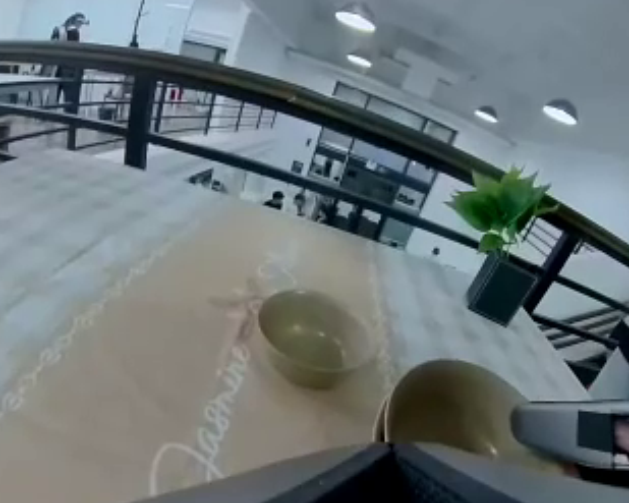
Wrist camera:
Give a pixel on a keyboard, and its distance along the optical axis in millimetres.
I'd need a view that shows the keyboard, and this one doesn't.

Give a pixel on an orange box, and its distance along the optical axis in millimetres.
This photo doesn't show any orange box.

